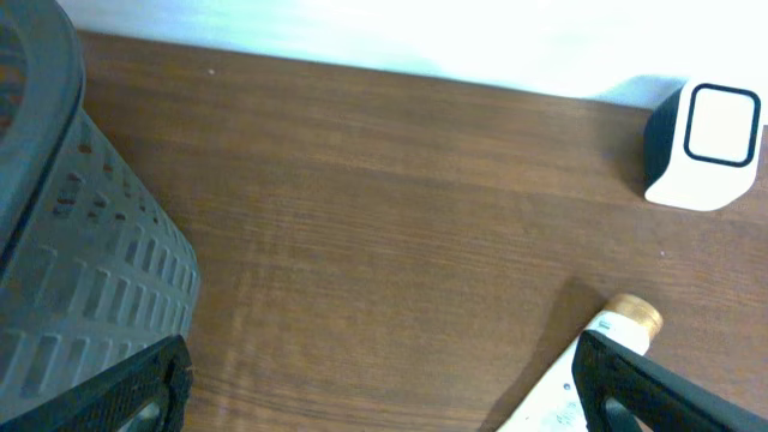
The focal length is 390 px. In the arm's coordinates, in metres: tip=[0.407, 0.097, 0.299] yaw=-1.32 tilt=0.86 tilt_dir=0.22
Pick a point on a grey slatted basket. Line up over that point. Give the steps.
Grey slatted basket: pixel (100, 276)
Going straight down, the gripper lands at: (372, 375)
Error right in the image ≈ -0.159 m
Error up in the image ≈ 0.048 m
Image right, in the arm's axes = (cos(yaw), sin(yaw)) = (cos(-1.32), sin(-1.32)) = (0.248, -0.969)
Image up, in the arm's axes = (-sin(yaw), cos(yaw)) = (0.969, 0.248)
Move = error right · image right + error up · image up = -0.159 · (0.248, -0.969) + 0.048 · (0.969, 0.248) = (0.007, 0.166) m
Target = tip + move = (0.407, 0.097) + (0.007, 0.166) = (0.414, 0.263) m
Length of the move = √(0.007² + 0.166²) = 0.166 m
Lined up already (within 0.02 m)? 0.166 ≥ 0.02, so no
